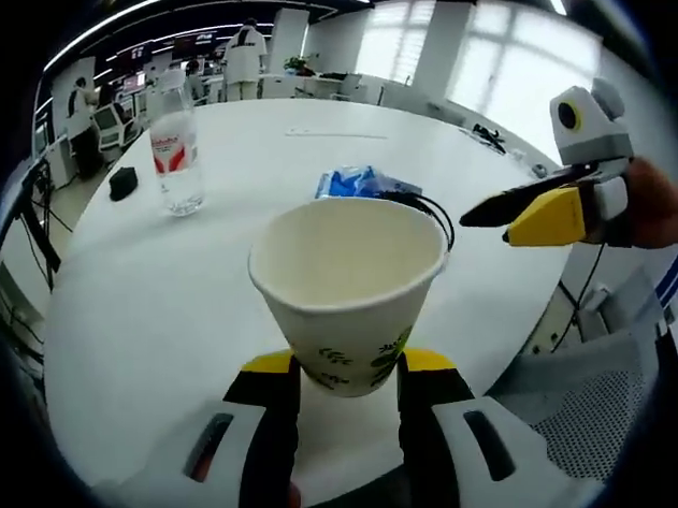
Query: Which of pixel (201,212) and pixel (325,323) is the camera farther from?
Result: Pixel (201,212) is the farther one.
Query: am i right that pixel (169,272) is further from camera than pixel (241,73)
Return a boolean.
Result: false
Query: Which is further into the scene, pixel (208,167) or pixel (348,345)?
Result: That would be pixel (208,167).
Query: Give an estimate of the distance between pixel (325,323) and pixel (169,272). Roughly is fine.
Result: Close to 21 cm.
